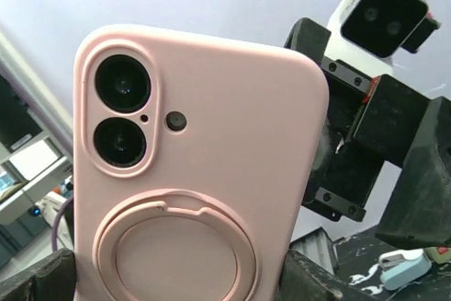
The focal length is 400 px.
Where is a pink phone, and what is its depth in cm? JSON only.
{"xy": [201, 107], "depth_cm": 11.5}
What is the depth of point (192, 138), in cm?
11.9
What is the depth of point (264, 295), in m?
0.14
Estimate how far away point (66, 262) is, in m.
0.13
